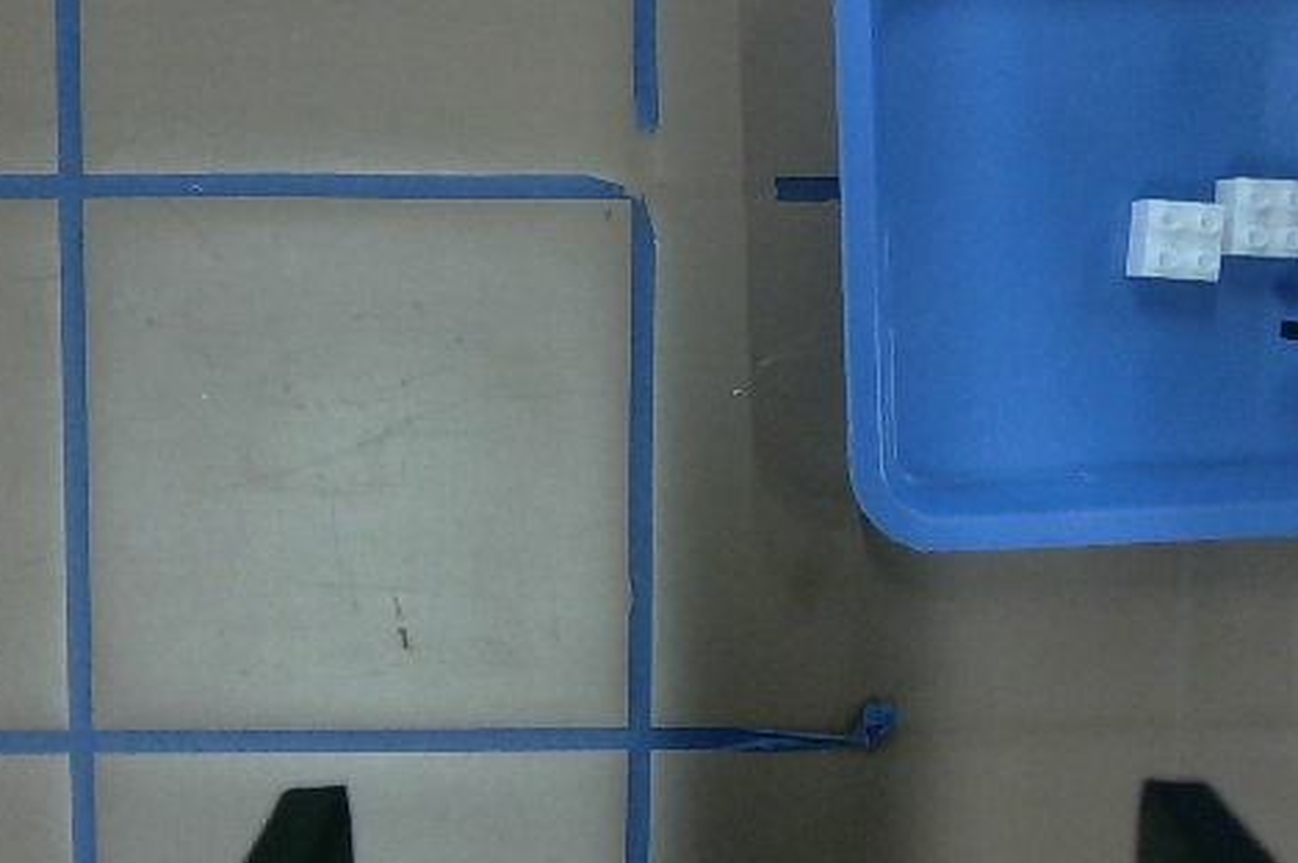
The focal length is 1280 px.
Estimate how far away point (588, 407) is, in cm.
54.8
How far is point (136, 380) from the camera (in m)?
0.54
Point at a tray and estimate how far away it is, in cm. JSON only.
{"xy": [1061, 56], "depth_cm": 54.3}
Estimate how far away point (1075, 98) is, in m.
0.54
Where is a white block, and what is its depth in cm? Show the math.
Pixel: (1177, 236)
Opposite edges: (1131, 237), (1222, 242)
Size in pixels = √((1222 - 1131)² + (242 - 237)²) = 91 px
Actual size ≈ 3.6 cm
Distance = focal length · actual size / size in pixels = 1280 · 3.6 / 91 = 50.6 cm
